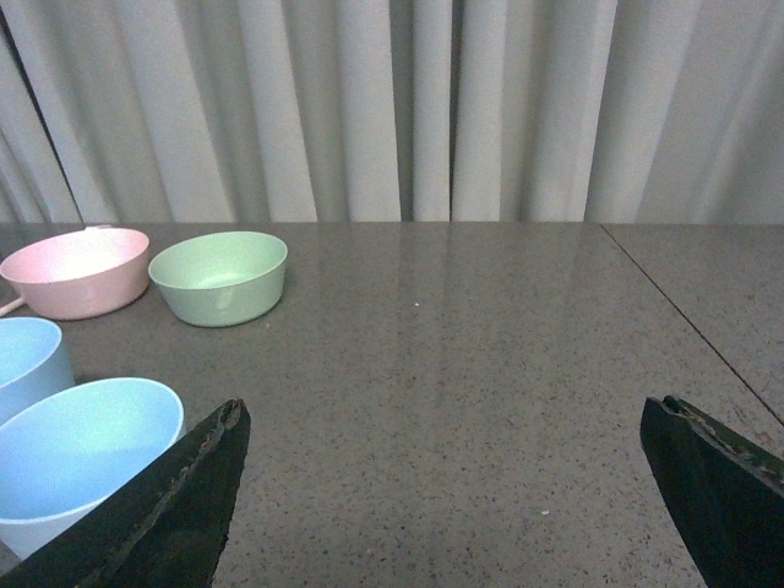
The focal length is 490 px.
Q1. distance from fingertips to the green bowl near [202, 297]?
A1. It's 326 mm.

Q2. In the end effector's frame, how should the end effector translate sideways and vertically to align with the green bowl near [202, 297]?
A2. Shift 159 mm to the left and 121 mm down.

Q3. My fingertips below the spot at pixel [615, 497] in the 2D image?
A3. No.

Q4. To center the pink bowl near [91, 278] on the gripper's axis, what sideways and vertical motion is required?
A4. The in-plane displacement from the gripper axis to the pink bowl near [91, 278] amounts to 260 mm to the left and 117 mm down.

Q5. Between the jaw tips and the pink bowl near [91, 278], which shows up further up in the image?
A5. The pink bowl near [91, 278] is further up in the image.

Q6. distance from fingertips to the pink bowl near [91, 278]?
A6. It's 400 mm.

